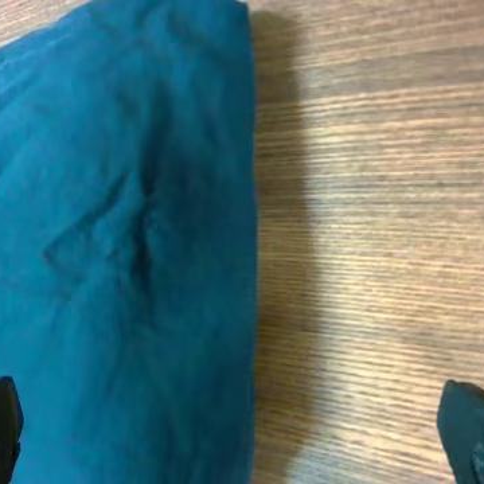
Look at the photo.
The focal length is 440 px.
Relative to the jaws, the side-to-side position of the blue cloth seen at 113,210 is 0.049 m to the left.
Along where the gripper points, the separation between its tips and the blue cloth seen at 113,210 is 0.086 m.
